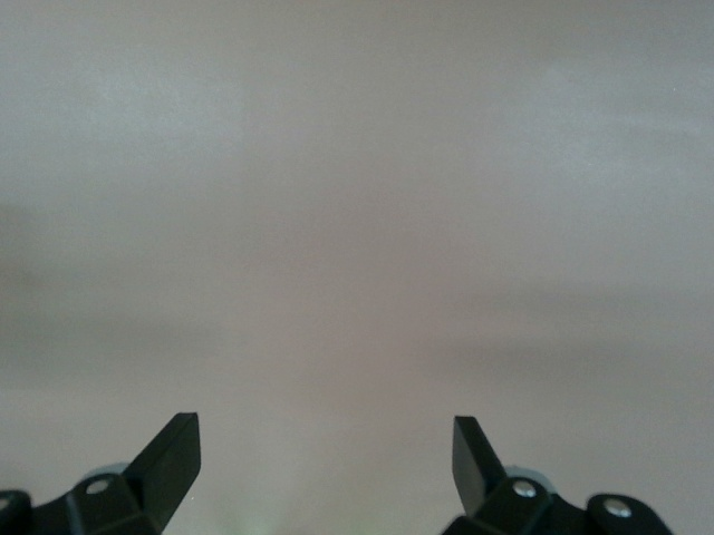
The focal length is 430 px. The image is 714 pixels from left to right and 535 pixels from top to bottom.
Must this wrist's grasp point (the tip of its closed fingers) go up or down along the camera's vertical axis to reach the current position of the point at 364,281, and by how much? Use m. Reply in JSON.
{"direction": "up", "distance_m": 0.044}

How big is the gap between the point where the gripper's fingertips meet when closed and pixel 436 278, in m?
0.409

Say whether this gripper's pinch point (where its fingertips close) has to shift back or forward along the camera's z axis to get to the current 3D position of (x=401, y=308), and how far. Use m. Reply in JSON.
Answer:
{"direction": "forward", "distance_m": 0.400}

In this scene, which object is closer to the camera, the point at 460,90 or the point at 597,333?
the point at 460,90

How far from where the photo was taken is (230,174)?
53.3 centimetres

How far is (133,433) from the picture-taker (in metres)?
0.601

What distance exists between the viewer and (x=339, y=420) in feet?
1.950

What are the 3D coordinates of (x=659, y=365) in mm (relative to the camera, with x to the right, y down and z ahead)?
(403, 129, 575)

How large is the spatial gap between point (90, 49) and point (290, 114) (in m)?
0.247

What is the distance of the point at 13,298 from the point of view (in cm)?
56.5

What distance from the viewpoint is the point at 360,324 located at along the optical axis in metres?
0.568

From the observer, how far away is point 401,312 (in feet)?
1.852

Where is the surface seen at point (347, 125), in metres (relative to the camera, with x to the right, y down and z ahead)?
(-0.015, -0.174, 0.521)

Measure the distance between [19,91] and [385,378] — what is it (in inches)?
22.71

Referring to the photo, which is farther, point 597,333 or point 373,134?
point 597,333

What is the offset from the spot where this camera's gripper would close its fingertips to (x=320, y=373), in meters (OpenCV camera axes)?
(-0.042, 0.081, 0.418)

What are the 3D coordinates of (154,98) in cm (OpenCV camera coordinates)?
(-24.8, -20.6, 51.7)

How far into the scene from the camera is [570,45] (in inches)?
19.74

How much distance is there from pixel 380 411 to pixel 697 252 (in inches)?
18.10

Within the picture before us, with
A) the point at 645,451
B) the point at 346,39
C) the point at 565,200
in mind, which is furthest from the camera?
the point at 645,451

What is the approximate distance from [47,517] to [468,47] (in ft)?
1.808

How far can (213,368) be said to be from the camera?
581mm

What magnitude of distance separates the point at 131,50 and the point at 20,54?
0.430 feet

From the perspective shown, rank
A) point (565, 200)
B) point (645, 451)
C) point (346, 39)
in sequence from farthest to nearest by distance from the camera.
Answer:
point (645, 451), point (565, 200), point (346, 39)

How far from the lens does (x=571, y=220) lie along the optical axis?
1.772ft

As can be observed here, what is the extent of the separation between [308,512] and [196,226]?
435 millimetres

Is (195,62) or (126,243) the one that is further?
(126,243)
